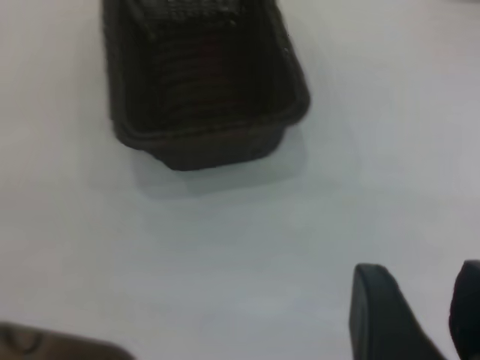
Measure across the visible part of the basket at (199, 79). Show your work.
Actual size ~ 19.4 cm
Edge pixels: (108, 85), (306, 85)
Size in the image = 306 - 108 = 198 px
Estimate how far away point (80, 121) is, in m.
0.56
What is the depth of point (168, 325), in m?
0.43
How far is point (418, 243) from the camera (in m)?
0.48
